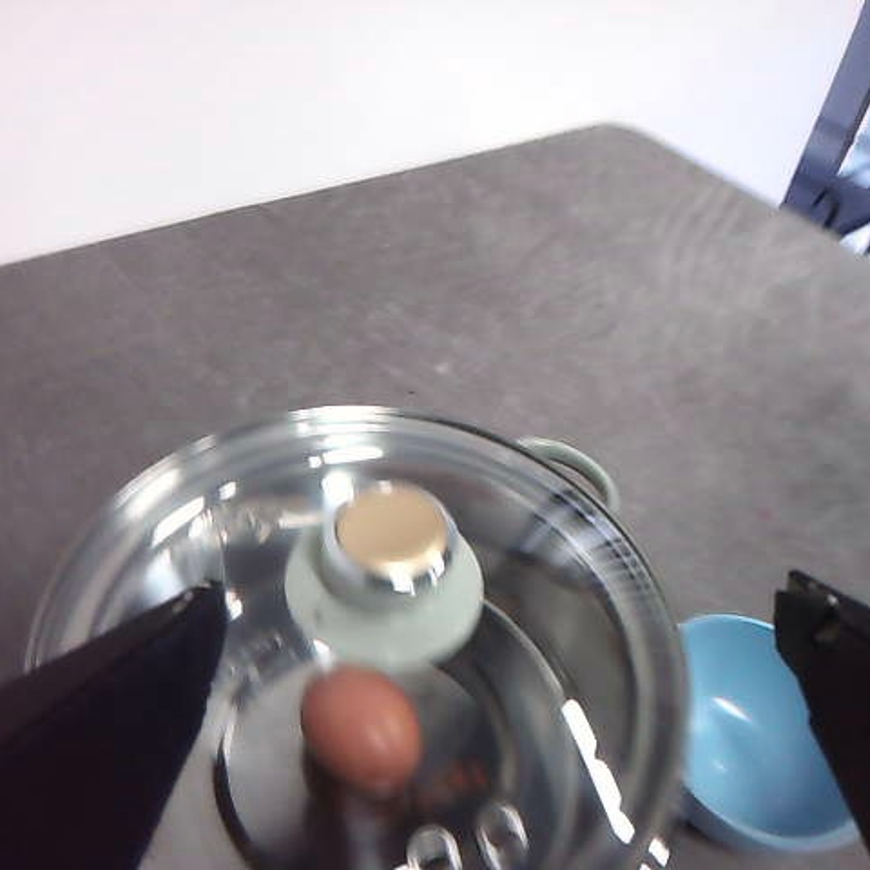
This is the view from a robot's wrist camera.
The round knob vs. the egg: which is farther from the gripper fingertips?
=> egg
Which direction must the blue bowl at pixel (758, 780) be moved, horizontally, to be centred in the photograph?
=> left
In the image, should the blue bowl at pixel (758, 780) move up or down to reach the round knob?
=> up
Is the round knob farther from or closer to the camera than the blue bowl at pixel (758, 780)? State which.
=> closer
